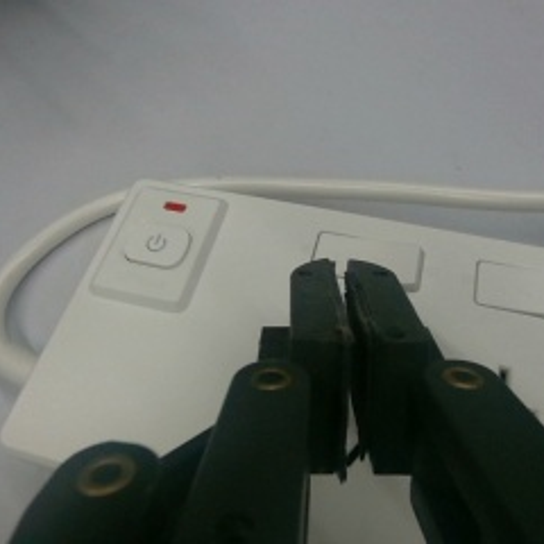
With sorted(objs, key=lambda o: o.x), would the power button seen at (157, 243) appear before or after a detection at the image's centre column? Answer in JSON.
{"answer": "before"}
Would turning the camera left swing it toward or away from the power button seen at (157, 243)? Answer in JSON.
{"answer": "toward"}
